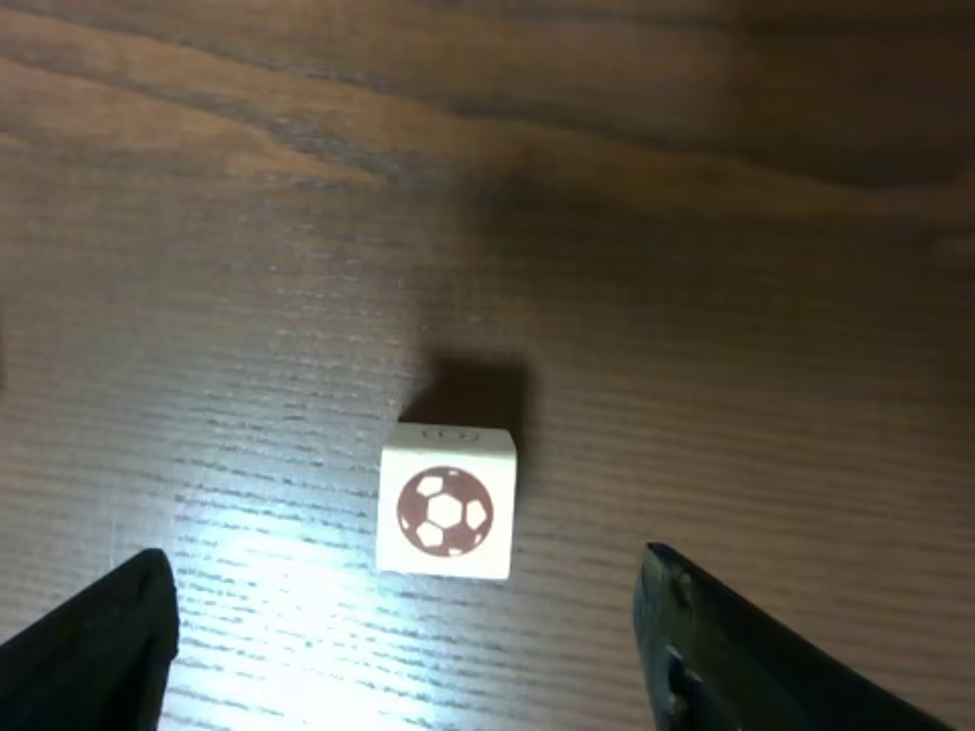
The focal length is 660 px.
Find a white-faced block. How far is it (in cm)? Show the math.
Position in the image: (445, 520)
Edges: (441, 573), (451, 427)
Span in pixels = sqrt((451 - 441)^2 + (573 - 427)^2) = 146 px
Physical span ≈ 3.4 cm
Depth = focal length * physical span / span in pixels = 660 * 3.4 / 146 = 15.4 cm
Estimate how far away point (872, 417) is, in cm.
16.3
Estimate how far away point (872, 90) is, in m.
0.159
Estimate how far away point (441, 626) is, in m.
0.178
